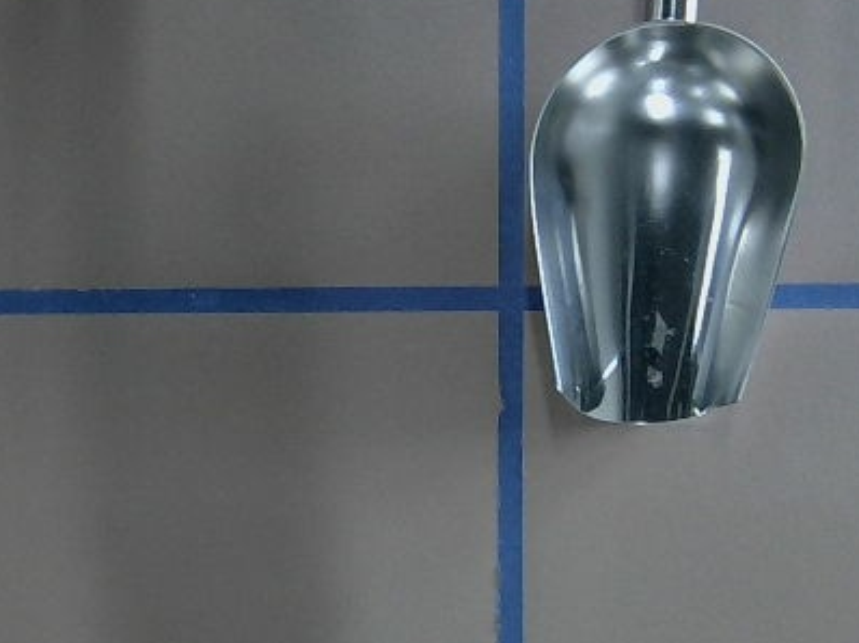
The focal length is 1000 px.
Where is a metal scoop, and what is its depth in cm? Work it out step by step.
Pixel: (667, 147)
Opposite edges: (544, 104), (801, 152)
Apparent size = √((801 − 544)² + (152 − 104)²) = 261 px
True size ≈ 9.2 cm
Depth = focal length × true size / apparent size = 1000 × 9.2 / 261 = 35.2 cm
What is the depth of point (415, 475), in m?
0.40
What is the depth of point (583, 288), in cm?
37.0
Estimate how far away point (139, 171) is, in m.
0.40
